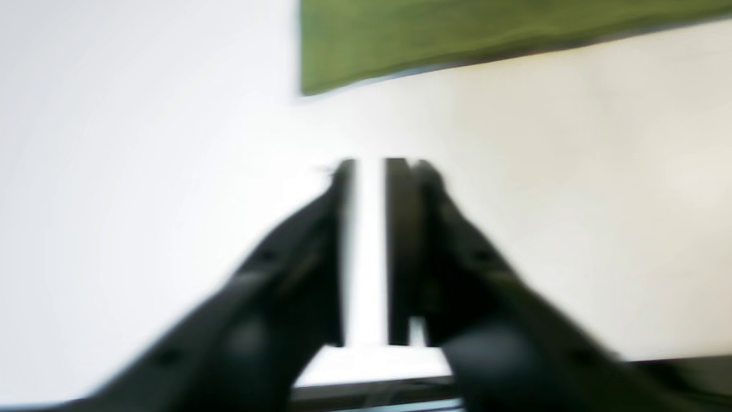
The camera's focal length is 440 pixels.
From the lens, the spot at pixel (357, 55) is about 232 millimeters away.
From the viewpoint of this photo, the spot at pixel (686, 130) is 174 millimeters away.
The distance from the camera to the spot at pixel (581, 89) is 193 millimeters.
As the crow flies, the spot at pixel (686, 130) to the spot at pixel (357, 55) is 155 millimeters.
The depth of the spot at pixel (600, 22) is 197 millimeters.
The estimated depth of the spot at pixel (615, 39) from the camera is 195 millimeters.
The distance between the lens and the spot at pixel (174, 51) is 277 millimeters.
